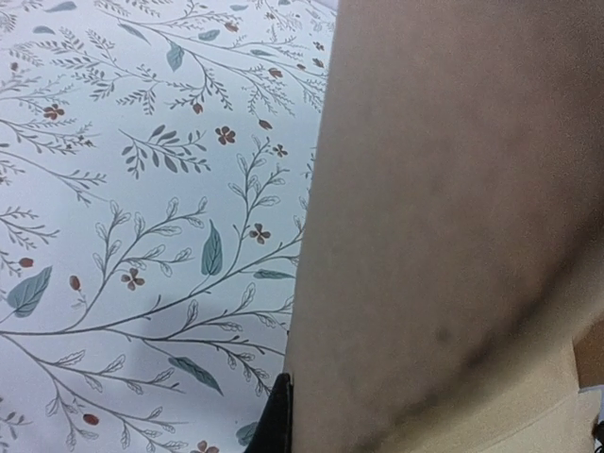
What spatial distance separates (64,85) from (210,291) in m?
0.180

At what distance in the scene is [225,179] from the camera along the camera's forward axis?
21.4 centimetres

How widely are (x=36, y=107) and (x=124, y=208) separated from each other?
0.335 feet

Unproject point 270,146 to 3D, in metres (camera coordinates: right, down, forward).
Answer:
(-0.022, -0.059, 0.247)

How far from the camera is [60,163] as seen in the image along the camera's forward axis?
0.157 meters

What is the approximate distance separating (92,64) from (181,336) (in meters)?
0.208

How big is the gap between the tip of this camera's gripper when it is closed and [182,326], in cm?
9.5

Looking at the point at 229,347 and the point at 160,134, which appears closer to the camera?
the point at 229,347

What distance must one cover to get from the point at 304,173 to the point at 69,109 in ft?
0.603

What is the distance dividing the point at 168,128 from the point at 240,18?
187 millimetres

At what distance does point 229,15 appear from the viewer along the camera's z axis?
0.296 meters

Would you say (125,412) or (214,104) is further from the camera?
(214,104)

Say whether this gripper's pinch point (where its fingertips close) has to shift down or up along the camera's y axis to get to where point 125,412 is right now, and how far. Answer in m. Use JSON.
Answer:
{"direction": "down", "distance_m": 0.044}

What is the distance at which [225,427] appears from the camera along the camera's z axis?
0.150 meters

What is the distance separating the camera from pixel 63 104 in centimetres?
16.9

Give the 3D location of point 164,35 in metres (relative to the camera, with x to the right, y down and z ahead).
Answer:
(-0.121, -0.167, 0.239)

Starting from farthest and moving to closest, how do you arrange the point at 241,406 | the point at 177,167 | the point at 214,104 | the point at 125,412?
the point at 214,104 → the point at 177,167 → the point at 241,406 → the point at 125,412

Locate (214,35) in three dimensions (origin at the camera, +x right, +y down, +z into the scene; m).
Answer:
(-0.082, -0.181, 0.270)

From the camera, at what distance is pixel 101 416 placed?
0.120m

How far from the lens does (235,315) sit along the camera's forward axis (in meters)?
0.181

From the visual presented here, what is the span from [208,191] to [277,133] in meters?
0.086

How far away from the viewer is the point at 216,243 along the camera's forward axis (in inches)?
7.62

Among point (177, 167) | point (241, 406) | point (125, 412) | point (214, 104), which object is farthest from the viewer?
point (214, 104)

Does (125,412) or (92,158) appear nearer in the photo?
(125,412)

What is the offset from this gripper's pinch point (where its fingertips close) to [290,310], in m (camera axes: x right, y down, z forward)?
(-0.006, 0.004, 0.107)

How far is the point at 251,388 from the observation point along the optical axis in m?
0.167
